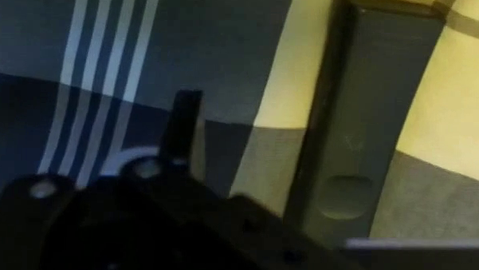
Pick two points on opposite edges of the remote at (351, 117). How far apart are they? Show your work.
Real size ~ 4.8 cm
Opposite edges: (311, 108), (401, 130)
Size in the image = sqrt((401 - 311)**2 + (130 - 108)**2) = 93 px
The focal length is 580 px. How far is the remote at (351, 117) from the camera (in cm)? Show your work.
Distance from the camera = focal length * real size / size in the image = 580 * 4.8 / 93 = 29.9 cm
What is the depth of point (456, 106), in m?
0.303
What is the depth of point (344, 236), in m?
0.321
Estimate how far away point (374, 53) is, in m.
0.277
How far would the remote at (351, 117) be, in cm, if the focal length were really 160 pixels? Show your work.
Distance from the camera = focal length * real size / size in the image = 160 * 4.8 / 93 = 8.3 cm
